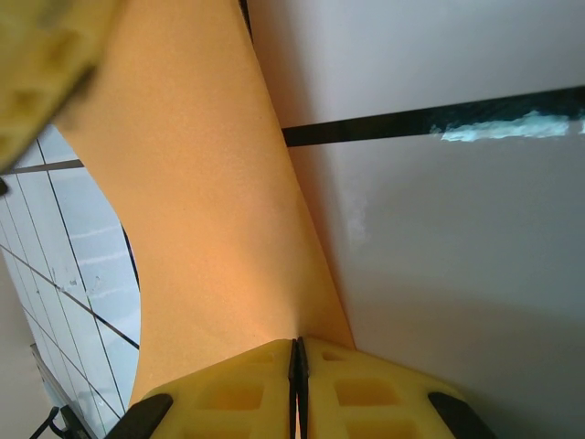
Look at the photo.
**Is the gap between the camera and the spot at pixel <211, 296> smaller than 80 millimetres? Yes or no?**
no

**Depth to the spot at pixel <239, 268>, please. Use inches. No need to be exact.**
4 inches or so.

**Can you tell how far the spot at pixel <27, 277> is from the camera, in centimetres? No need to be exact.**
Roughly 42 centimetres from the viewpoint.

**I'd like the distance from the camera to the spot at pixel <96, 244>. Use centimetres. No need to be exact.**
The spot at pixel <96, 244> sits about 19 centimetres away.

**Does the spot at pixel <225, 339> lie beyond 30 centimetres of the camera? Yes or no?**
no

